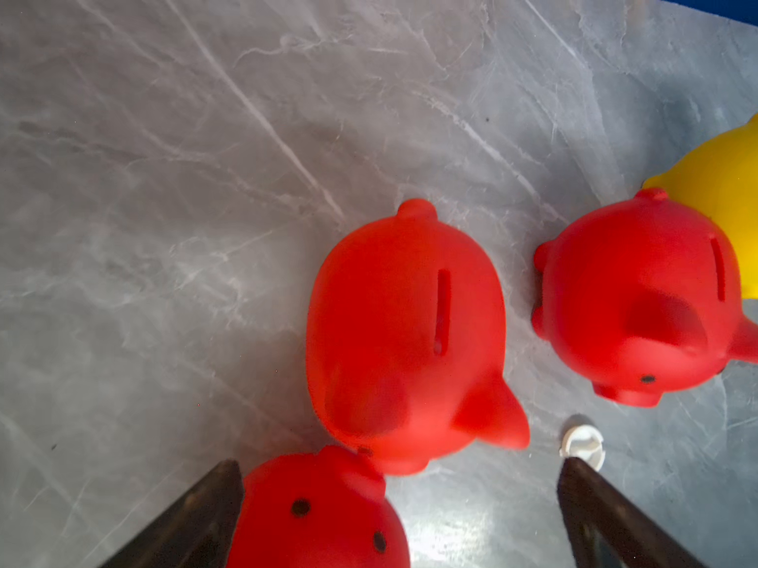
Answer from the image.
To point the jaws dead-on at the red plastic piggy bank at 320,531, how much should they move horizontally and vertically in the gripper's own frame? Left 3.3 centimeters, down 5.2 centimeters
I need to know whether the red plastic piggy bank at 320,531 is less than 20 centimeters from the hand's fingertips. Yes
